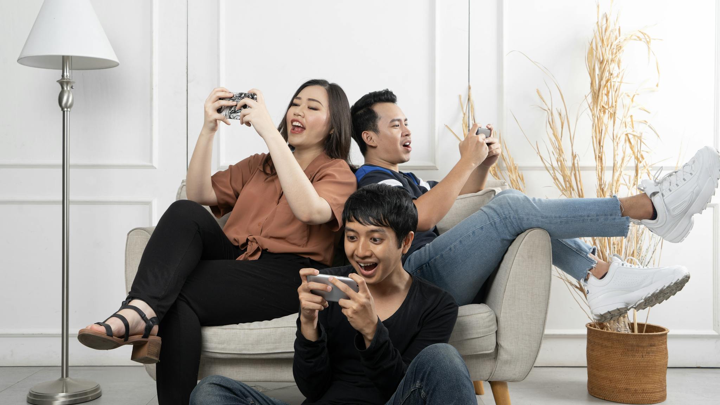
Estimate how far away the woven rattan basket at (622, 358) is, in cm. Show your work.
Opposite edges: (586, 363), (667, 363)
Real span ≈ 29.4 cm
Span in the image = 667 - 586 = 81 px
Focal length ≈ 580 px
Distance from the camera = focal length × real span / span in the image = 580 × 29.4 / 81 = 210.5 cm
